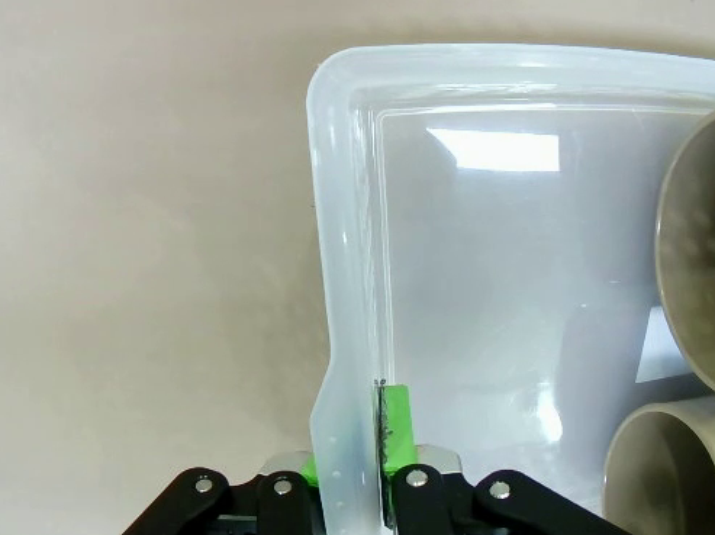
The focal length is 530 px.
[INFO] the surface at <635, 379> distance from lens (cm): 18
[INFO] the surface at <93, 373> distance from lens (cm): 20
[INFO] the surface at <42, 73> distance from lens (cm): 16
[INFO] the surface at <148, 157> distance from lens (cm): 17
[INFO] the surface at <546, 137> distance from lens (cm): 16
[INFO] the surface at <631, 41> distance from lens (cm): 15
